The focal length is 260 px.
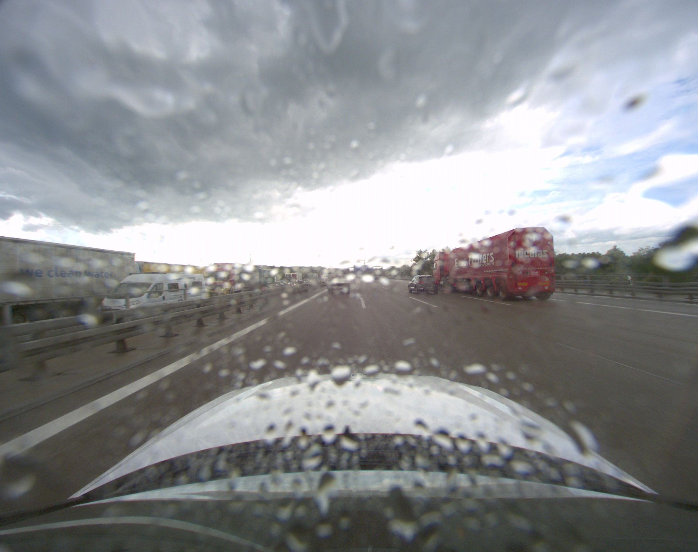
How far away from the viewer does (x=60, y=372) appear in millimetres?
3983

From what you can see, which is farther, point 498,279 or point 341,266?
point 341,266

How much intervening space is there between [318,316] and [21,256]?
1326 centimetres

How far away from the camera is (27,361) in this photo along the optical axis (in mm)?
3472

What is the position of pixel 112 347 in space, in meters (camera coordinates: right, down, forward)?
(-4.95, 1.47, 5.36)

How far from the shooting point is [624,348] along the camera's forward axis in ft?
16.8

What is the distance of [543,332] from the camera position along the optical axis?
651 cm

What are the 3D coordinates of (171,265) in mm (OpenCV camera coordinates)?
(-21671, -998, 31070)

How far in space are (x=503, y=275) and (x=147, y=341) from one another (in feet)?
52.5

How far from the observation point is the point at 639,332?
641 centimetres

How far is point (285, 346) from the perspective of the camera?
569 centimetres

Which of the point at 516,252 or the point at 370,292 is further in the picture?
the point at 370,292

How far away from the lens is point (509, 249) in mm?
13804

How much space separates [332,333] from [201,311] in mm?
3956

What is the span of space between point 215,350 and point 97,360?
6.12ft

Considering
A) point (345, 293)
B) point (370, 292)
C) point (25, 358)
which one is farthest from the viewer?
point (370, 292)

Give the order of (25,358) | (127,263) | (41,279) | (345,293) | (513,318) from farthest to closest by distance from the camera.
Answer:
(345,293) → (127,263) → (41,279) → (513,318) → (25,358)

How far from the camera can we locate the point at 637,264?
28.6 meters

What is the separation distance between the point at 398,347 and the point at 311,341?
2030 millimetres

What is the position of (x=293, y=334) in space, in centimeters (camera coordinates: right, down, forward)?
(-159, 154, 686)

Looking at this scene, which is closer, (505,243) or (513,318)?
(513,318)

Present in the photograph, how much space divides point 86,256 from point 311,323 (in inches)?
563

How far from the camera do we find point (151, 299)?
13155 mm
